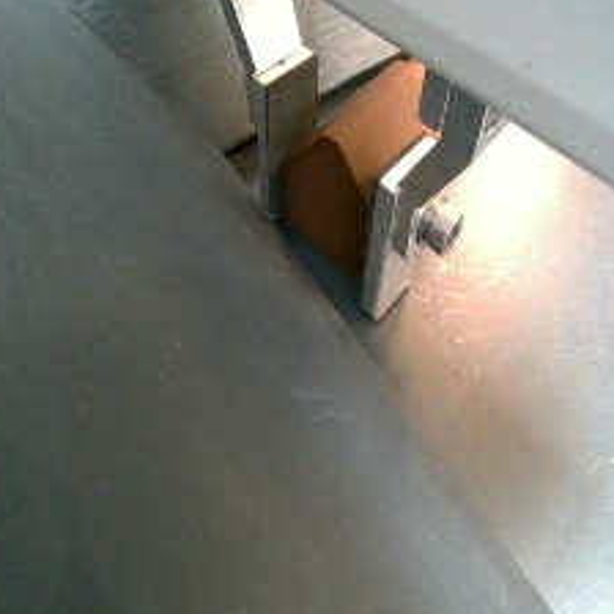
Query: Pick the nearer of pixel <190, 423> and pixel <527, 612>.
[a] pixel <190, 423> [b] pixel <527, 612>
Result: [a]
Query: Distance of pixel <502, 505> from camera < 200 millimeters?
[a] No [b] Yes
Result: [b]
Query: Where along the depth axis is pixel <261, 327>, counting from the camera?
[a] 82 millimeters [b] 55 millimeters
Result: [a]
